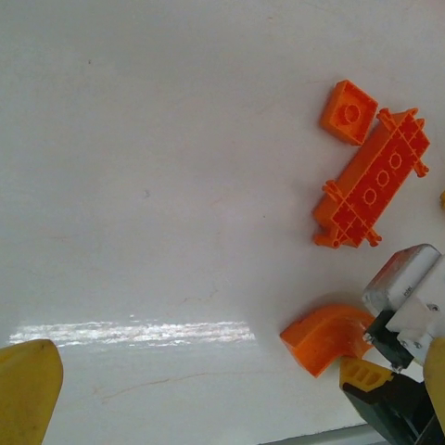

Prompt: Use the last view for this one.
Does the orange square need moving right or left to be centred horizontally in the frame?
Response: left

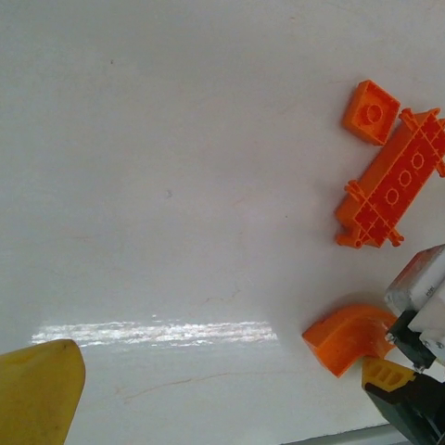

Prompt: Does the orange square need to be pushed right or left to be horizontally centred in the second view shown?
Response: left

